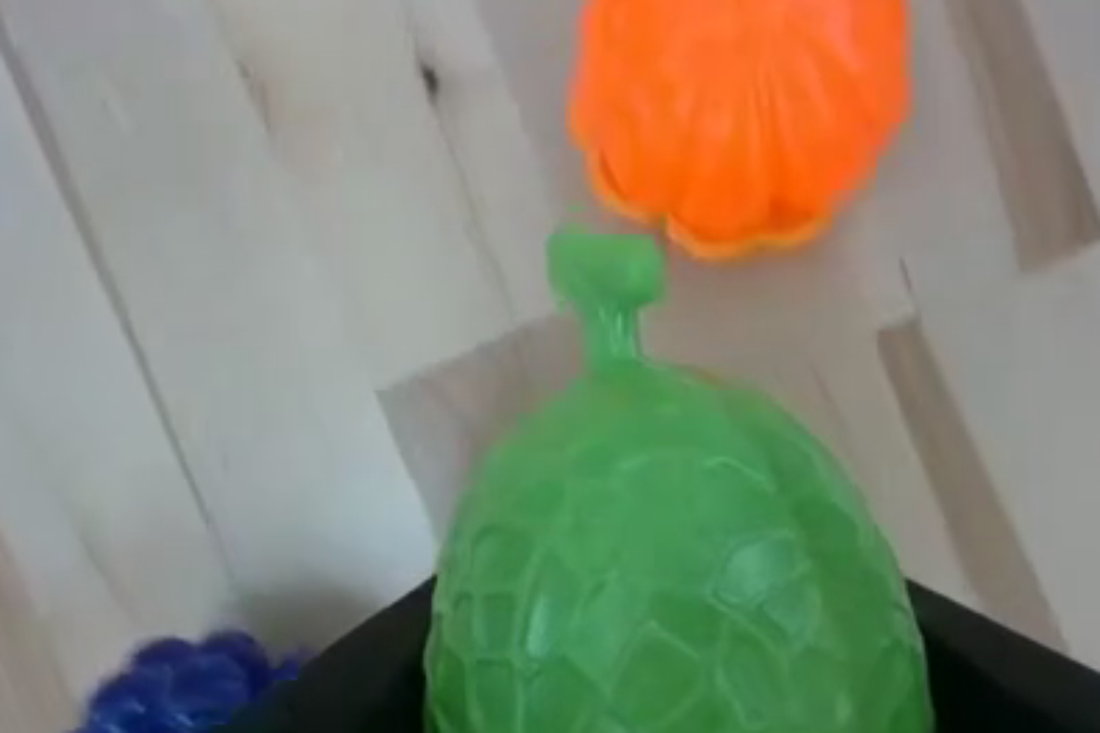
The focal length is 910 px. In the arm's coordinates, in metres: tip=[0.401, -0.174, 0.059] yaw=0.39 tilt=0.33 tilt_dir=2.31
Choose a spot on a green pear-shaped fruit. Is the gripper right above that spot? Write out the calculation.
Green pear-shaped fruit: at (669, 675)
Spot straight below the gripper: (656, 613)
Error right in the image ≈ 0.002 m
Error up in the image ≈ 0.004 m
Image right, in the arm's axes = (cos(yaw), sin(yaw)) = (cos(0.39), sin(0.39)) = (0.925, 0.380)
Image up, in the arm's axes = (-sin(yaw), cos(yaw)) = (-0.380, 0.925)
Move = error right × image right + error up × image up = 0.002 × (0.925, 0.380) + 0.004 × (-0.380, 0.925) = (0.000, 0.004) m
Target = tip + move = (0.401, -0.174) + (0.000, 0.004) = (0.401, -0.170) m
Distance to move = √(0.000² + 0.004²) = 0.004 m
Lined up (within 0.02 m)? 0.004 < 0.02, so yes
